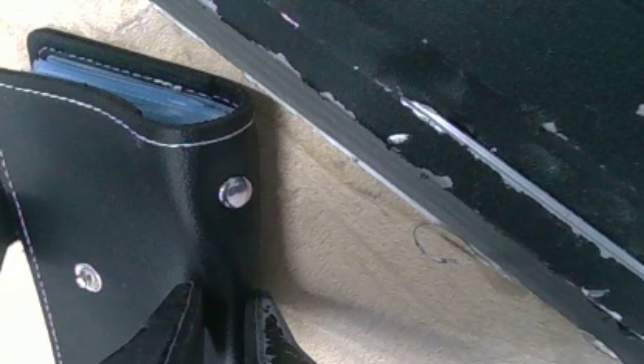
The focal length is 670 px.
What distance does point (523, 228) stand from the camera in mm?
109

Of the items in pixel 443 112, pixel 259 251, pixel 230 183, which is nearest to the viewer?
pixel 443 112

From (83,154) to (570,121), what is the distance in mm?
95

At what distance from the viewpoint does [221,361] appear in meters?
0.146

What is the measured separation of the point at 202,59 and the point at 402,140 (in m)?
0.046

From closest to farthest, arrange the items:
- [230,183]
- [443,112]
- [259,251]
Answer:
[443,112], [230,183], [259,251]

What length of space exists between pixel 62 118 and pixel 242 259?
1.90 inches

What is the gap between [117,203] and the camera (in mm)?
139

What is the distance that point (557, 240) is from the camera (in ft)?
0.349

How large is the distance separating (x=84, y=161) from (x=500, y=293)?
0.287 ft

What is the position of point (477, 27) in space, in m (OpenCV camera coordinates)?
(0.022, -0.022, 0.098)

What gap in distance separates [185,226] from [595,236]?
0.073m

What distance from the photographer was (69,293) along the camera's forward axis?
0.170 m

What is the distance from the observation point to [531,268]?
113mm

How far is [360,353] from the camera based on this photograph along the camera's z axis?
0.477ft

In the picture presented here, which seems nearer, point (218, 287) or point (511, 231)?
point (511, 231)

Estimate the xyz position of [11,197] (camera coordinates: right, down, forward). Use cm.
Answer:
(-7.8, 0.4, 16.2)

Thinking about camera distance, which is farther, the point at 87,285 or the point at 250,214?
the point at 87,285

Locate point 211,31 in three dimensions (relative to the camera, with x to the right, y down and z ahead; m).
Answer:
(-0.022, -0.029, 0.128)

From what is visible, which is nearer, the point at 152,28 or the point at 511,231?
the point at 511,231

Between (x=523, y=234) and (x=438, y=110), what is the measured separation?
0.079 feet

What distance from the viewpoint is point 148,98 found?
0.133 meters

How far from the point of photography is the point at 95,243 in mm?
151
